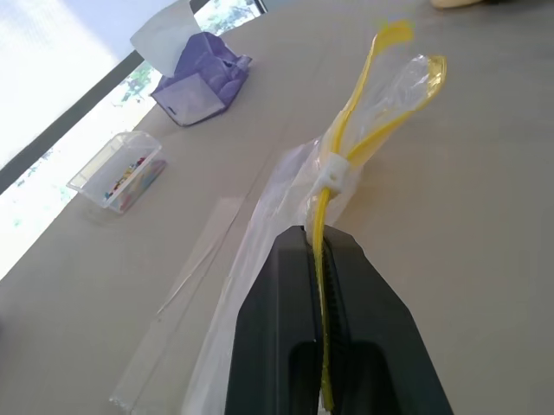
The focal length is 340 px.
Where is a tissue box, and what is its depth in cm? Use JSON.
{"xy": [210, 75], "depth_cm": 41.7}
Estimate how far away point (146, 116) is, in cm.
64.3
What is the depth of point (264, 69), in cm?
46.8
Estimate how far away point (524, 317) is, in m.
0.13
